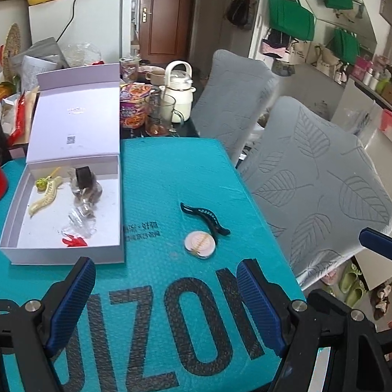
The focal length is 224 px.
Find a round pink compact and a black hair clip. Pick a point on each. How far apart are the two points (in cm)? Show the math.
Round pink compact: pixel (200, 243), depth: about 38.7 cm
Black hair clip: pixel (203, 217), depth: about 42.8 cm
Gap across the image: about 4.6 cm
Depth gap = 42.8 - 38.7 = 4.1 cm
Distance = sqrt(gap across the image^2 + depth gap^2) = sqrt(4.6^2 + 4.1^2) = 6.2 cm
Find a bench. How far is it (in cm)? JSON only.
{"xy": [165, 172], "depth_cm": 51.1}
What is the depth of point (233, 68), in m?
0.797
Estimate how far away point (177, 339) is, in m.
0.287
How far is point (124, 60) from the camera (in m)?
0.768
